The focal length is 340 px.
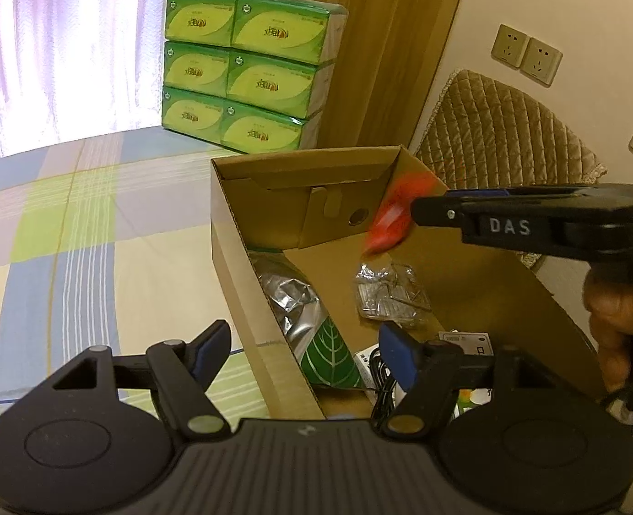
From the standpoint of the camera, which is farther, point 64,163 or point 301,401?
point 64,163

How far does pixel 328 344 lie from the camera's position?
0.876ft

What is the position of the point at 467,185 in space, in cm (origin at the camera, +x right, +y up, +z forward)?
(34.2, 16.0, 70.6)

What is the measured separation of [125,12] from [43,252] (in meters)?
1.129

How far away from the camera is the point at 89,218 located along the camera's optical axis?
0.357 m

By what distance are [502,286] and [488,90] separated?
1.799ft

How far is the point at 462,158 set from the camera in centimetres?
70.2

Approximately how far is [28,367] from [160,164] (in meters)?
0.343

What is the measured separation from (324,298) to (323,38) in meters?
0.316

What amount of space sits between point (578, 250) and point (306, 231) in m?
0.300

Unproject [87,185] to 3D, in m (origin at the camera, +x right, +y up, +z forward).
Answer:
(-0.322, 0.098, 0.395)

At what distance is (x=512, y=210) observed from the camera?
0.122 metres

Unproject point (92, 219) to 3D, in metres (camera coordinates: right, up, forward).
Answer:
(-0.278, 0.045, 0.357)

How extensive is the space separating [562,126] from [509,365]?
2.119 feet

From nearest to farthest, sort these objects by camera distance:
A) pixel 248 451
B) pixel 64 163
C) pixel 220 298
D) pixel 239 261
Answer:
pixel 248 451
pixel 239 261
pixel 220 298
pixel 64 163

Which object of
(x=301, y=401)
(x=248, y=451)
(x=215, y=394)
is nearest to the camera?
(x=248, y=451)

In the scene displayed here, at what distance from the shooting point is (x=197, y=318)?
12.06 inches

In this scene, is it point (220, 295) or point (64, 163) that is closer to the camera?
point (220, 295)

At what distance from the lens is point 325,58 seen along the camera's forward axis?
0.404 metres

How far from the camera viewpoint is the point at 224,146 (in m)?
0.517

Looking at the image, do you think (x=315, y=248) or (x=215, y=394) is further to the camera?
(x=315, y=248)

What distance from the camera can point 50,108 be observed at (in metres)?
0.969

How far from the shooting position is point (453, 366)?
0.279 ft
